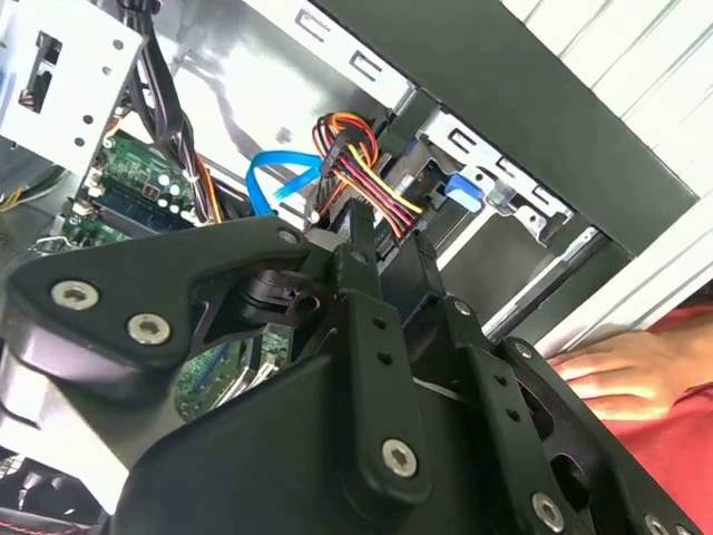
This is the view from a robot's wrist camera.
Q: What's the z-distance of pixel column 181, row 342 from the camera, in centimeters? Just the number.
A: 7.0
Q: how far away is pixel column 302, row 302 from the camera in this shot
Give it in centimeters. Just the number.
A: 11.9
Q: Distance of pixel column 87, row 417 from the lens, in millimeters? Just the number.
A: 65
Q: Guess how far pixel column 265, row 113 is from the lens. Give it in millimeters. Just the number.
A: 326
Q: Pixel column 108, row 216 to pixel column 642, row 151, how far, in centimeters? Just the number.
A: 33.2
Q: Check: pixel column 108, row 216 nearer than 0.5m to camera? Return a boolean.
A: true
